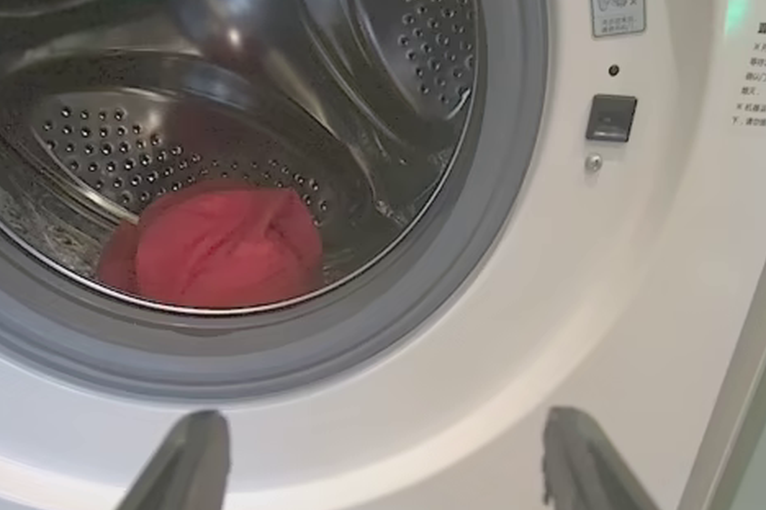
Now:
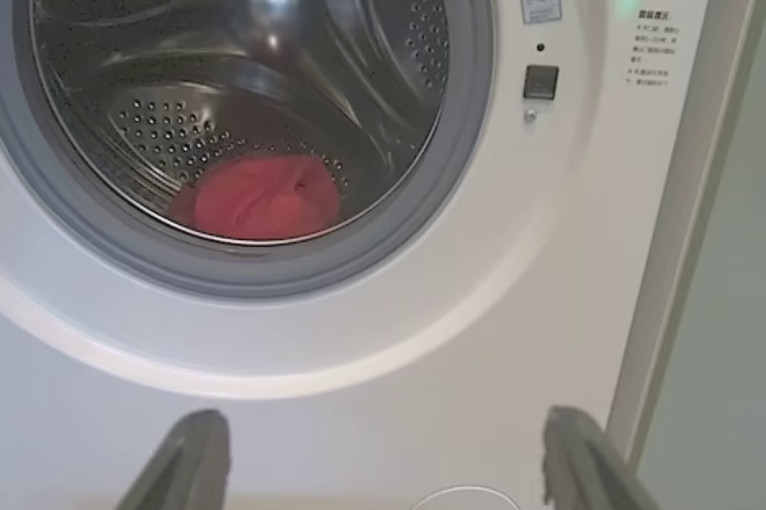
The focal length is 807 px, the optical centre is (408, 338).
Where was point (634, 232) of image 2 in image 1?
[722, 314]
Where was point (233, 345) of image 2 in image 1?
hidden
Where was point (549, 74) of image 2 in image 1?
[623, 107]
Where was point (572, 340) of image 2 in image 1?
[631, 446]
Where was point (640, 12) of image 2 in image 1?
[760, 26]
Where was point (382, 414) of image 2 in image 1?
out of view
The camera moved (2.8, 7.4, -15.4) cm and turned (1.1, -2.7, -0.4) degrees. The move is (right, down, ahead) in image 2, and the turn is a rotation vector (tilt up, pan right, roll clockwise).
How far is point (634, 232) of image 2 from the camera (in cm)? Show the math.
Same point in image 1: (722, 314)
Lens distortion: small
Without the rotation = (722, 314) rotated by (-1.1, 2.7, 0.4) degrees = (767, 332)
Parallax in x = 767 − 634 = 133 px
Pixels from centre = 767 − 408 = 359 px
Depth = (focal length × move right − pixels from centre × move ahead) ÷ parallax = (807 × 2.8 − 359 × (-15.4)) ÷ 133 = (2259.6 − (-5528.6)) ÷ 133 = 7788.2 ÷ 133 = 58.6 cm
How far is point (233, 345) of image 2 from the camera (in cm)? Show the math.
Same point in image 1: hidden, so can't triangulate
Estimated depth ≈ 63.4 cm
